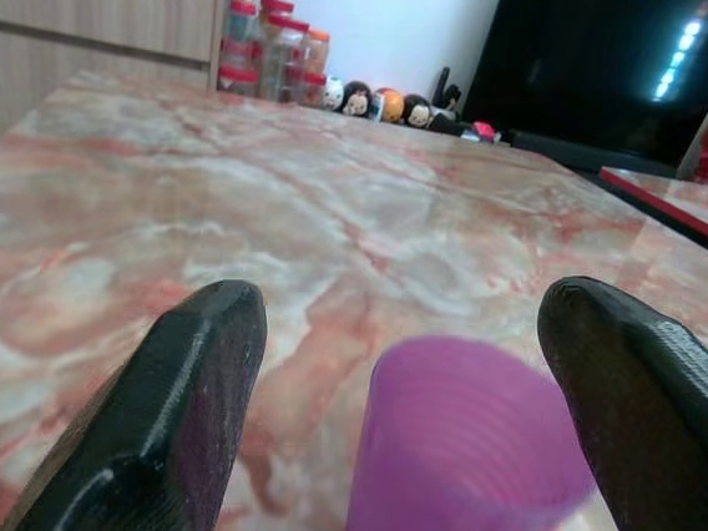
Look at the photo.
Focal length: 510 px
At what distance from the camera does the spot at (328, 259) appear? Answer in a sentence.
From the lens, the spot at (328, 259) is about 41.2 cm away.
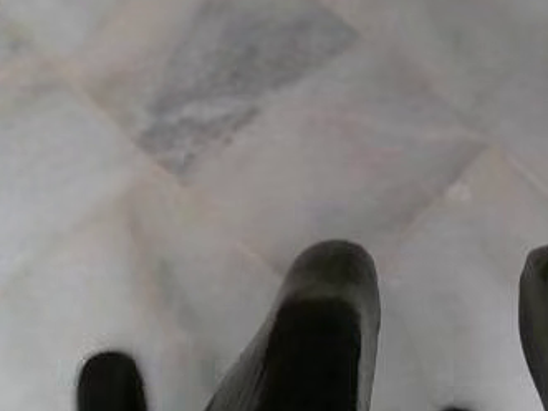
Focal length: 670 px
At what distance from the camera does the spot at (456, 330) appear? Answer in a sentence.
From the lens, the spot at (456, 330) is about 62.8 cm away.
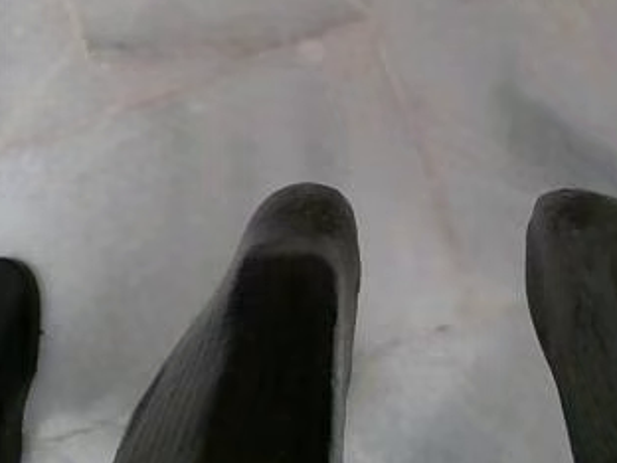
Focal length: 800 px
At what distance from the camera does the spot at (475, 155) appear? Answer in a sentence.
From the lens, the spot at (475, 155) is about 69.0 cm away.
